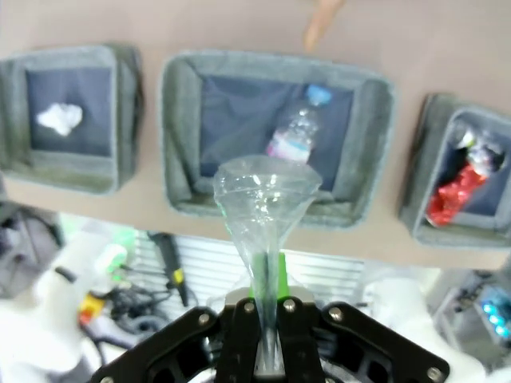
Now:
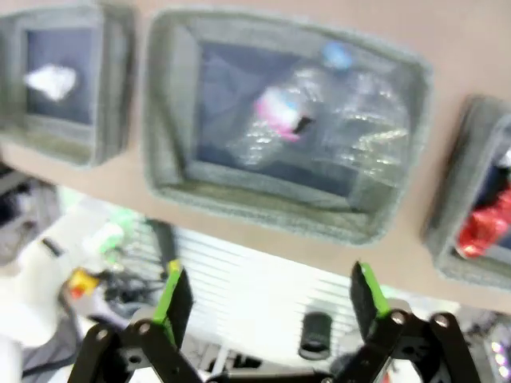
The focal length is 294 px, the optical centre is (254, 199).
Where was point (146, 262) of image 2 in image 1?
[150, 276]
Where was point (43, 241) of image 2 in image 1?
[56, 270]
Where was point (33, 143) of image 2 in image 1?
[44, 177]
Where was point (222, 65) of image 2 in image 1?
[220, 94]
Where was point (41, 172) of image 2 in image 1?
[48, 204]
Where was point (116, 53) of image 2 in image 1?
[126, 90]
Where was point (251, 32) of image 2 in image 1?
[243, 65]
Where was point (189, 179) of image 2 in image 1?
[199, 194]
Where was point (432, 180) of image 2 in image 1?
[399, 168]
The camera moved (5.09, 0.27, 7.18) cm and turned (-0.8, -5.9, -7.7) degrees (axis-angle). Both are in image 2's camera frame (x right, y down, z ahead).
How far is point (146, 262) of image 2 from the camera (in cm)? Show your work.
Match in image 1: (150, 276)
Lens distortion: too large to triangulate
Estimated depth ≈ 68.7 cm
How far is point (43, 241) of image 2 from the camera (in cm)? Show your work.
Match in image 1: (56, 270)
Lens distortion: too large to triangulate
Estimated depth ≈ 49.7 cm
